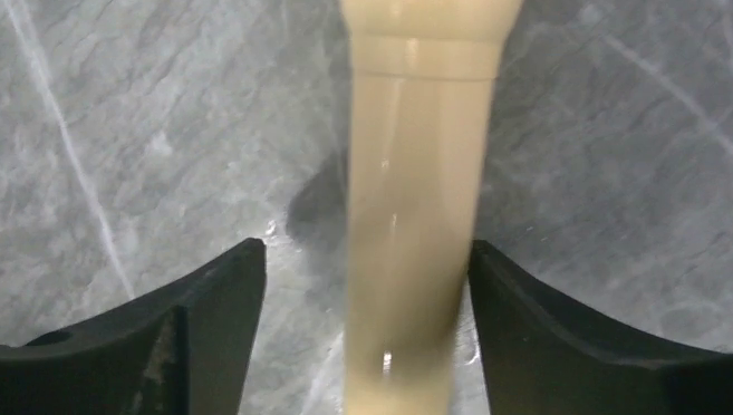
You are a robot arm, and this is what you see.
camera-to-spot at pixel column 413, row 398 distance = 141mm
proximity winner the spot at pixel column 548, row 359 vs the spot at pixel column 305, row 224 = The spot at pixel column 548, row 359
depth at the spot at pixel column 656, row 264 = 141mm
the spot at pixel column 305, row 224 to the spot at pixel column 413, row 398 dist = 64mm
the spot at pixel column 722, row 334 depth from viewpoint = 143mm
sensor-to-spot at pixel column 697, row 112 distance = 127mm
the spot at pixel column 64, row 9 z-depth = 161mm
